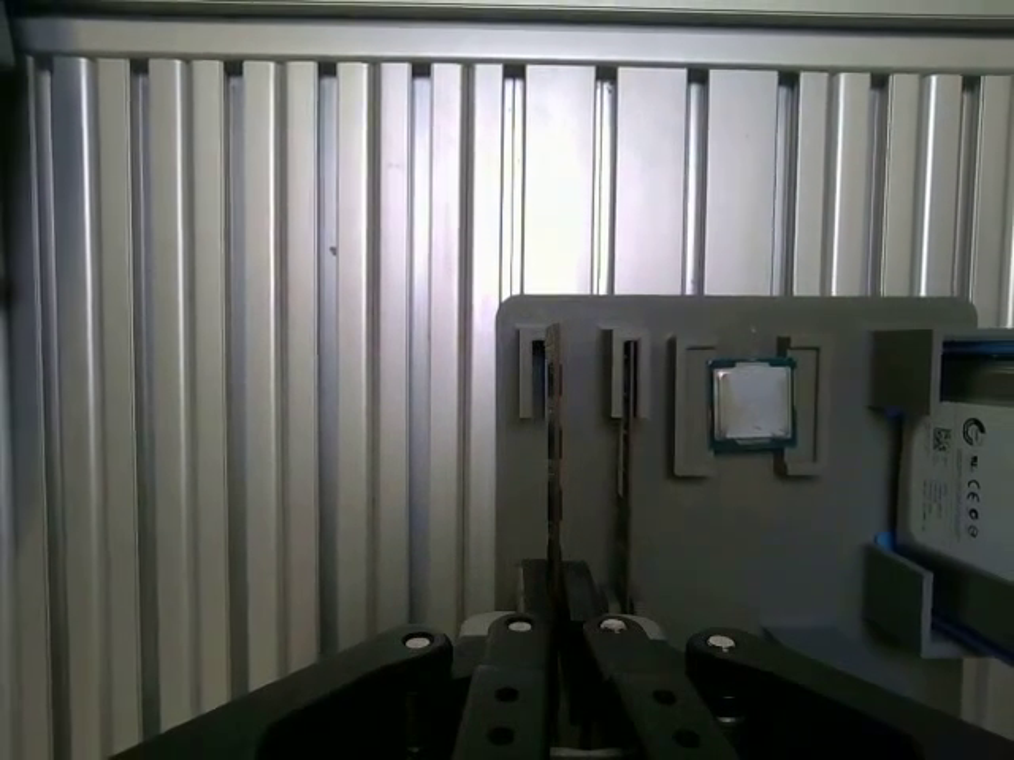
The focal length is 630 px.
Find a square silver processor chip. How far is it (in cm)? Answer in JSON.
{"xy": [751, 391], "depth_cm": 25.4}
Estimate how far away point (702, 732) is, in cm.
8.0
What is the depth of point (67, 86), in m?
0.26
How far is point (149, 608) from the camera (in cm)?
27.6
